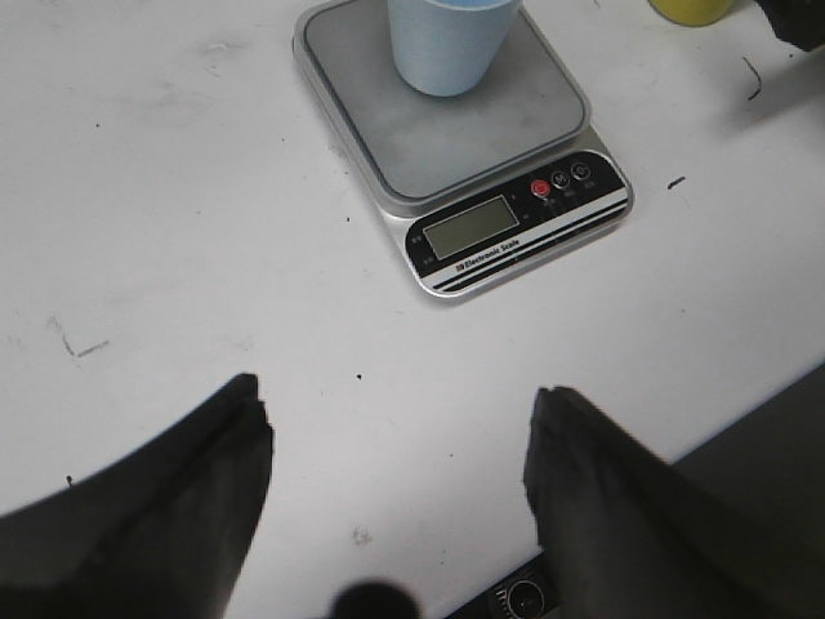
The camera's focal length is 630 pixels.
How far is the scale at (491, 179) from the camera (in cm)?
39.8
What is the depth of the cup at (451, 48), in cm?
33.9
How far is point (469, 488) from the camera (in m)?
0.333
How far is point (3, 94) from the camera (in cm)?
39.1
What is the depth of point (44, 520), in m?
0.069
